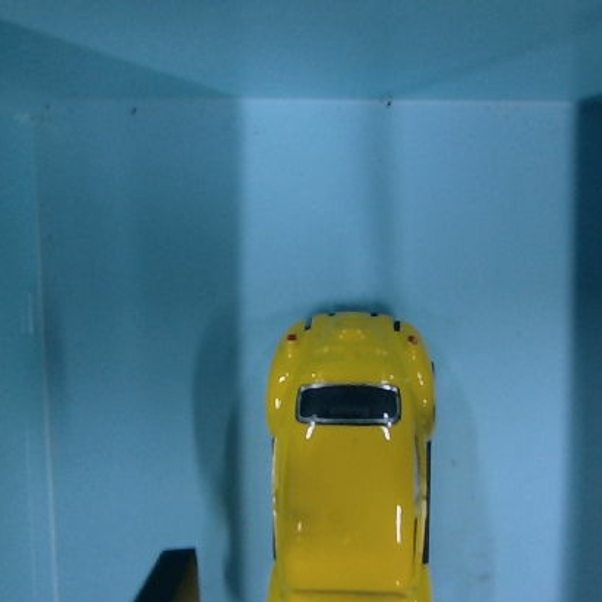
**Question:** How far left or right should I steer the arm to line up with the car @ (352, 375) (centimetres)? Format: JSON Use signs: + is left.
**Answer:** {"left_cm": 1.2}

**Question:** Forward distance along the gripper's pointing direction, fingertips to the car (centimetres)? Format: JSON
**Answer:** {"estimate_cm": 2.0}

**Question:** State the up/down offset of the car from the gripper's pointing line in the gripper's frame. [centimetres] Format: JSON Count down as positive.
**Answer:** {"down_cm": -4.2}

